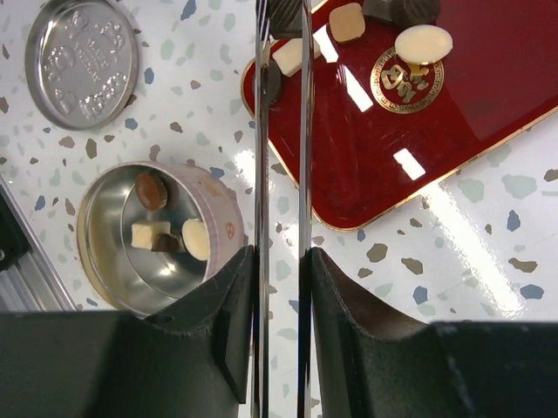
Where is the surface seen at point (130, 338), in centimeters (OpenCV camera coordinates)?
(-1.6, 1.3, 3.5)

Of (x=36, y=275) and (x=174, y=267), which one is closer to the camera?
(x=174, y=267)

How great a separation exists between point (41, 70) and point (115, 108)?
118mm

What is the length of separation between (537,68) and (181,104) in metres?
0.30

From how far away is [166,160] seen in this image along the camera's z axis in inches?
13.47

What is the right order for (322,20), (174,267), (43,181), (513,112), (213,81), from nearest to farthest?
1. (513,112)
2. (322,20)
3. (213,81)
4. (174,267)
5. (43,181)

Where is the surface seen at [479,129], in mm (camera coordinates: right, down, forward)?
(149, -65, 261)

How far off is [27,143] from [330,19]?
1.191 feet

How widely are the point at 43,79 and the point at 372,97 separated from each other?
1.161 ft

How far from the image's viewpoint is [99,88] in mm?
354

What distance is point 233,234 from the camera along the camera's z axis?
304mm

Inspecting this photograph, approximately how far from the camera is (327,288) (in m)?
0.10

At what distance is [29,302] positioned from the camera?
1.342 ft

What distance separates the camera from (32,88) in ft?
1.20

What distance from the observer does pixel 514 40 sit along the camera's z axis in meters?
0.25

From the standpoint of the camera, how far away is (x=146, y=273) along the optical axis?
34.9cm

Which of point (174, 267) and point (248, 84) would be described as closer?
point (248, 84)

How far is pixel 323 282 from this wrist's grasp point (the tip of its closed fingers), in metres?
0.05

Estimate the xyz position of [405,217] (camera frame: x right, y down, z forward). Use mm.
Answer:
(99, 2, 284)

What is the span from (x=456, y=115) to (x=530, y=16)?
3.28 inches

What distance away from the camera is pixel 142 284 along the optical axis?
0.34 m

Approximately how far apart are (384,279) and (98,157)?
31.7cm

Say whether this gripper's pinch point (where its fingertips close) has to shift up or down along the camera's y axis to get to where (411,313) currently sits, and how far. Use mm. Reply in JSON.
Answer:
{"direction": "down", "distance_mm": 67}

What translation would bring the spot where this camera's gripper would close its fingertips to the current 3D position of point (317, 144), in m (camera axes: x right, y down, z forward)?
(0.029, -0.078, 0.147)

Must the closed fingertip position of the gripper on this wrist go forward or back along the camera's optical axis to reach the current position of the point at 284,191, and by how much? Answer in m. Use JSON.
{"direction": "forward", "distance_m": 0.161}

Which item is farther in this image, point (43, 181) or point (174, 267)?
point (43, 181)

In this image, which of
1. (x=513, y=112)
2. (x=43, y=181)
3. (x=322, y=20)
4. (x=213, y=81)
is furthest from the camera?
(x=43, y=181)
